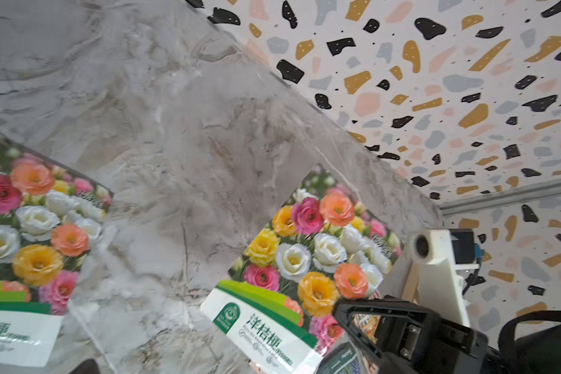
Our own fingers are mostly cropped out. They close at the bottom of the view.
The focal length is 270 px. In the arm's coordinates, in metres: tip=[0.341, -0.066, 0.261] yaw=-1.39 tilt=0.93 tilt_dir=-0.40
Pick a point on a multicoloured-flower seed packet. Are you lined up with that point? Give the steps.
Multicoloured-flower seed packet: pixel (323, 253)
Spot straight below the gripper: (102, 320)
Error right in the picture ≈ 0.151 m
Error up in the picture ≈ 0.059 m
Picture right, in the arm's axes = (cos(yaw), sin(yaw)) = (cos(-1.39), sin(-1.39)) = (0.180, -0.984)
Picture up, in the arm's axes = (-sin(yaw), cos(yaw)) = (0.984, 0.180)
Move = error right × picture right + error up × picture up = 0.151 × (0.180, -0.984) + 0.059 × (0.984, 0.180) = (0.085, -0.138) m
Target = tip + move = (0.341, -0.066) + (0.085, -0.138) = (0.426, -0.204) m
Distance to move = √(0.085² + (-0.138)²) = 0.162 m
Lined up (within 0.02 m)? 0.162 ≥ 0.02, so no
